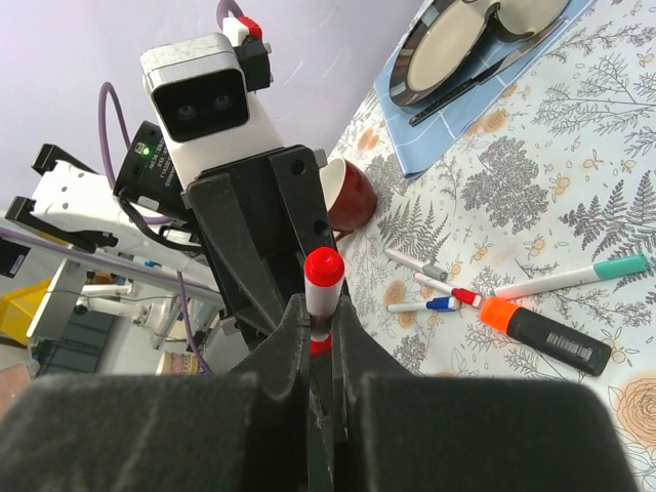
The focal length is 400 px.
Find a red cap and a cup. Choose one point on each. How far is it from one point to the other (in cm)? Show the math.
Red cap: pixel (324, 263), depth ≈ 10.4 cm
Cup: pixel (350, 195), depth ≈ 57.5 cm
Difference across the image ≈ 8.8 cm
Depth difference = 57.5 − 10.4 = 47.1 cm
Straight-line distance = √(difference across the image² + depth difference²) = √(8.8² + 47.1²) = 47.9 cm
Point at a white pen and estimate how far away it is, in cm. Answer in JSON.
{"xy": [637, 263], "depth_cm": 27.7}
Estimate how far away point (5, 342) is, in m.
2.211
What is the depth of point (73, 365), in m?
2.511
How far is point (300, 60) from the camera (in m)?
0.804
